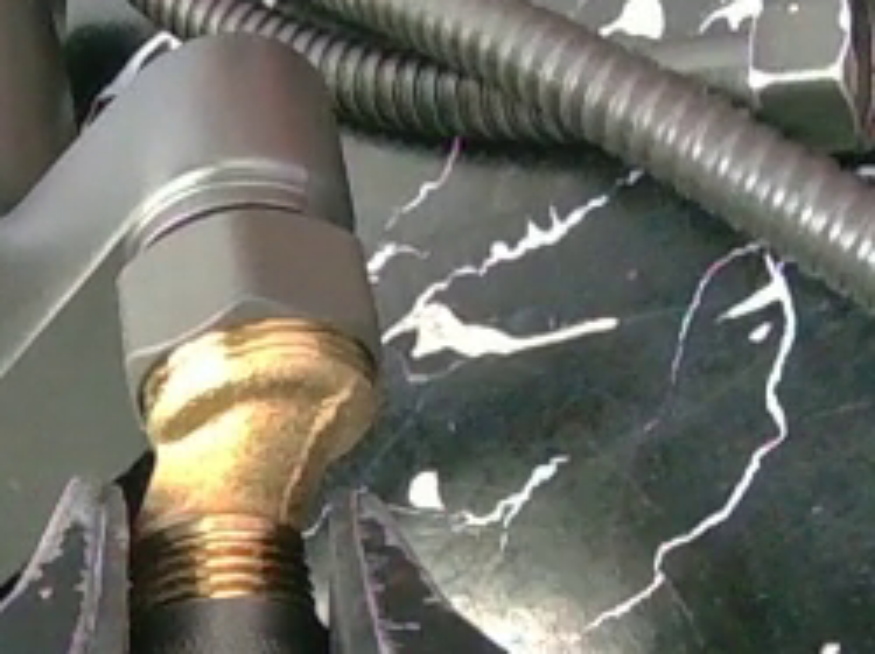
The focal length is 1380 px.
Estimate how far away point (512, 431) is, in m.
0.21
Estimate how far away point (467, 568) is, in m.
0.21
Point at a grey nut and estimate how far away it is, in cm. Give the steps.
Location: (232, 267)
Endpoints: (120, 313), (365, 272)
Apparent size = sqrt((365 - 120)^2 + (313 - 272)^2) = 248 px
Real size: about 2.7 cm
Distance = focal length * real size / apparent size = 1380 * 2.7 / 248 = 15.0 cm
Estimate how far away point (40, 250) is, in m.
0.18
